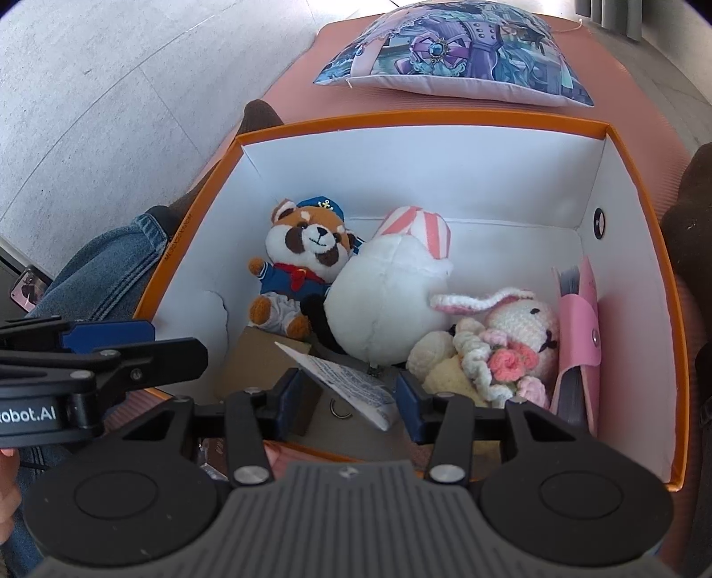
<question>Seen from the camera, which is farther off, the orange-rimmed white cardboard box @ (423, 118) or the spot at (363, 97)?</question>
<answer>the spot at (363, 97)</answer>
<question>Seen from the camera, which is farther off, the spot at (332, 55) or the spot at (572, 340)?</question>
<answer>the spot at (332, 55)</answer>
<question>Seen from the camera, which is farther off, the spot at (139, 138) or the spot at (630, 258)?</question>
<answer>the spot at (139, 138)</answer>
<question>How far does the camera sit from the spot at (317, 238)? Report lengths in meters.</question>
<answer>0.25 m</answer>
